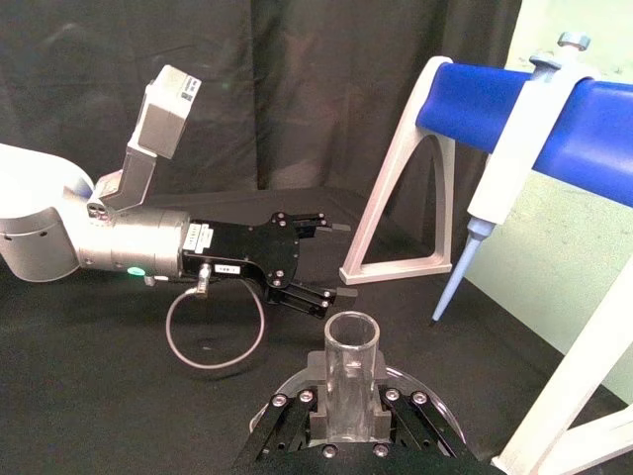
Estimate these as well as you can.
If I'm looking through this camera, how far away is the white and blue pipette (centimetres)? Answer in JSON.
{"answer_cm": 26.7}

